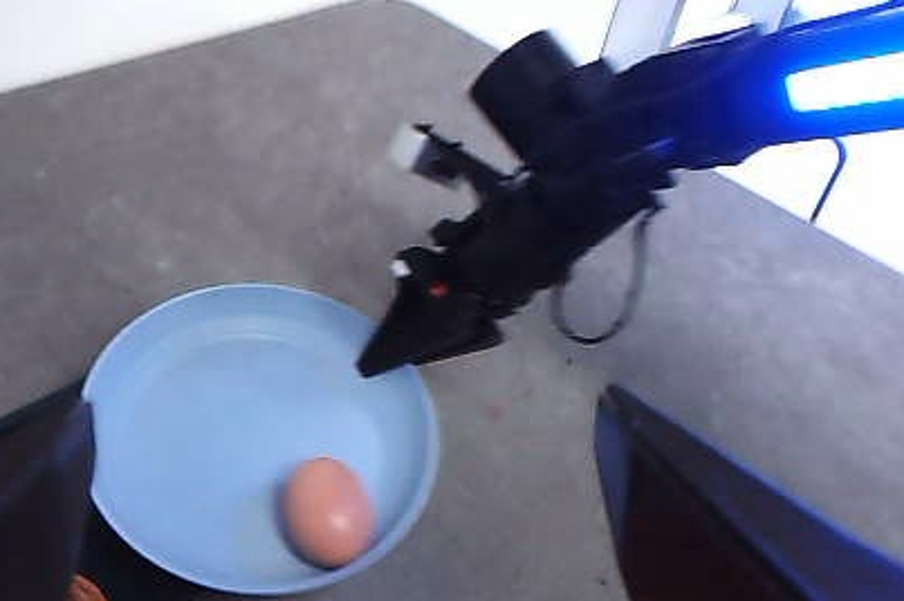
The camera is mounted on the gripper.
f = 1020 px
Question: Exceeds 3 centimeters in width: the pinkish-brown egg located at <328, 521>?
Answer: Yes.

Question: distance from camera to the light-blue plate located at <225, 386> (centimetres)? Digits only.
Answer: 67.5

